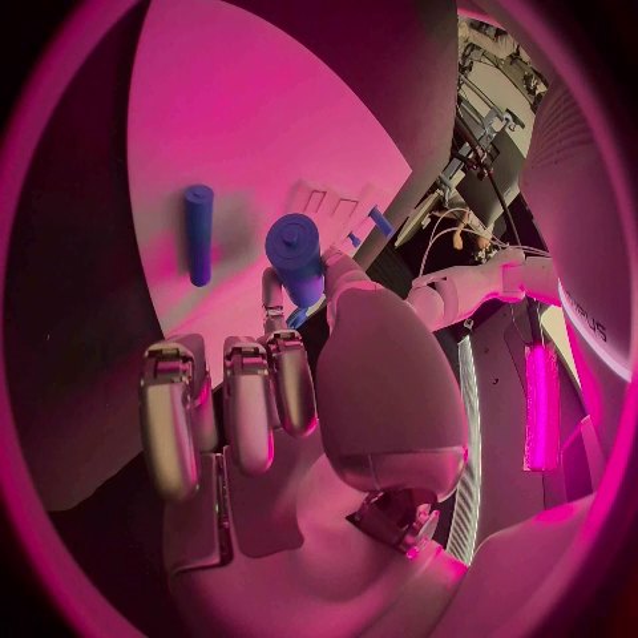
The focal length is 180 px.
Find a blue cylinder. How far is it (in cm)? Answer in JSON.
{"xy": [198, 200], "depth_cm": 6.3}
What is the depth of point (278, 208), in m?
0.123
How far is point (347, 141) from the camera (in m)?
0.116
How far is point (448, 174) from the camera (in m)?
0.914
